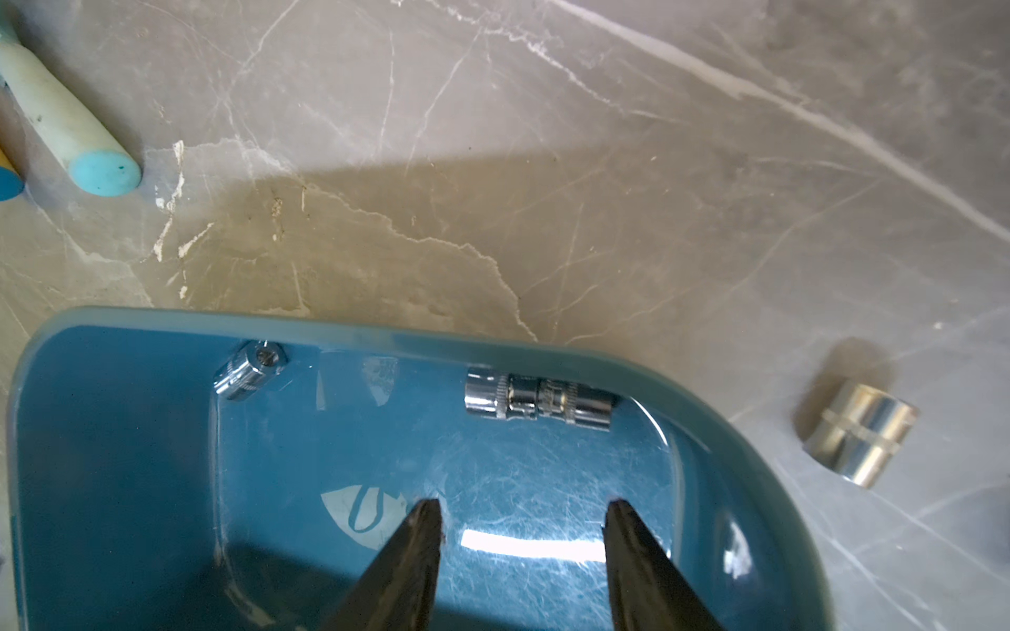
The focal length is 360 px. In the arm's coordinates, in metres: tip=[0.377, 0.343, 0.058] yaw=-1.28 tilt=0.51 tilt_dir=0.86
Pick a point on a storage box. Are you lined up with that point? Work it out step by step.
Storage box: pixel (109, 437)
Spot straight below the gripper: (547, 451)
Offset right in the picture ≈ -0.167 m
Offset up in the picture ≈ 0.002 m
Picture right, in the arm's axes = (cos(yaw), sin(yaw)) = (cos(-1.28), sin(-1.28)) = (0.287, -0.958)
Picture up, in the arm's axes = (-sin(yaw), cos(yaw)) = (0.958, 0.287)
Move = offset right × picture right + offset up × picture up = -0.167 × (0.287, -0.958) + 0.002 × (0.958, 0.287) = (-0.046, 0.161) m
Goal = tip + move = (0.377, 0.343) + (-0.046, 0.161) = (0.331, 0.504) m
Distance to move = √((-0.046)² + 0.161²) = 0.167 m
Lined up (within 0.02 m)? 0.167 ≥ 0.02, so no
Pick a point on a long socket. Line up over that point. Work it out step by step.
Long socket: pixel (538, 401)
Spot straight below the gripper: (547, 451)
Offset right in the picture ≈ 0.000 m
Offset up in the picture ≈ 0.022 m
Picture right, in the arm's axes = (cos(yaw), sin(yaw)) = (cos(-1.28), sin(-1.28)) = (0.287, -0.958)
Picture up, in the arm's axes = (-sin(yaw), cos(yaw)) = (0.958, 0.287)
Move = offset right × picture right + offset up × picture up = 0.000 × (0.287, -0.958) + 0.022 × (0.958, 0.287) = (0.021, 0.006) m
Goal = tip + move = (0.377, 0.343) + (0.021, 0.006) = (0.398, 0.349) m
Distance to move = √(0.021² + 0.006²) = 0.022 m
Lined up before the move (within 0.02 m)? 0.022 ≥ 0.02, so no
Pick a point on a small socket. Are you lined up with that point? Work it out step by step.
Small socket: pixel (249, 369)
Spot straight below the gripper: (547, 451)
Offset right in the picture ≈ -0.129 m
Offset up in the picture ≈ 0.025 m
Picture right, in the arm's axes = (cos(yaw), sin(yaw)) = (cos(-1.28), sin(-1.28)) = (0.287, -0.958)
Picture up, in the arm's axes = (-sin(yaw), cos(yaw)) = (0.958, 0.287)
Move = offset right × picture right + offset up × picture up = -0.129 × (0.287, -0.958) + 0.025 × (0.958, 0.287) = (-0.013, 0.131) m
Goal = tip + move = (0.377, 0.343) + (-0.013, 0.131) = (0.364, 0.474) m
Distance to move = √((-0.013)² + 0.131²) = 0.132 m
Lined up (within 0.02 m)? 0.132 ≥ 0.02, so no
